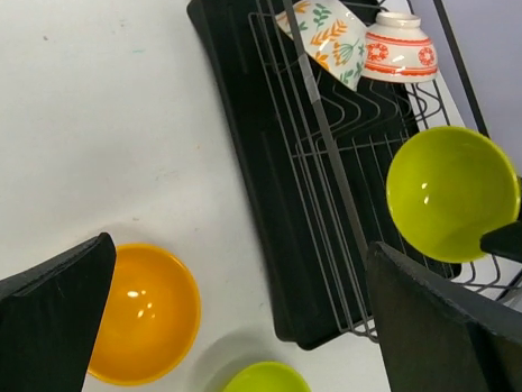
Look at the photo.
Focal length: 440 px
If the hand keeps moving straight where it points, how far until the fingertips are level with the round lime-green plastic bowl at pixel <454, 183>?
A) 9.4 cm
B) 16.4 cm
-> B
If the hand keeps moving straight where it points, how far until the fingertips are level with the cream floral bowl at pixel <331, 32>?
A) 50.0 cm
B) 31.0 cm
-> B
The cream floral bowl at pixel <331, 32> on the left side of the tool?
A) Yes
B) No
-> B
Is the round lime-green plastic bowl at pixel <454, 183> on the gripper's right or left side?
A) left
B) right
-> B
